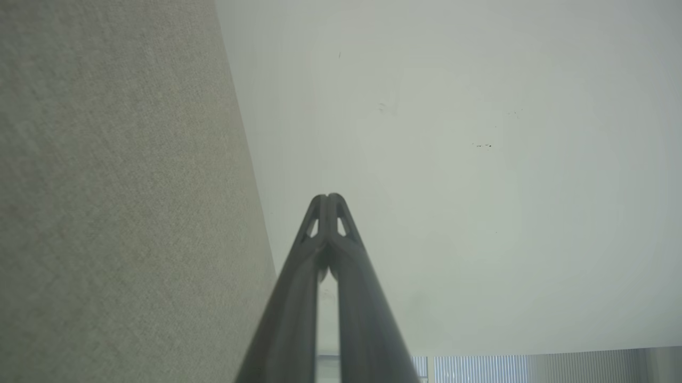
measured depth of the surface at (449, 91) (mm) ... 544
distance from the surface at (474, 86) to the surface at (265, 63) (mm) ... 430
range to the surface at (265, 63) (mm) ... 516
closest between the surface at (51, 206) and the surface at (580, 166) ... surface at (51, 206)
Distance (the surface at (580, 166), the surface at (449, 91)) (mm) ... 403
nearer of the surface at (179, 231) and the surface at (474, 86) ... surface at (179, 231)
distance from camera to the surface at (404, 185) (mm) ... 675
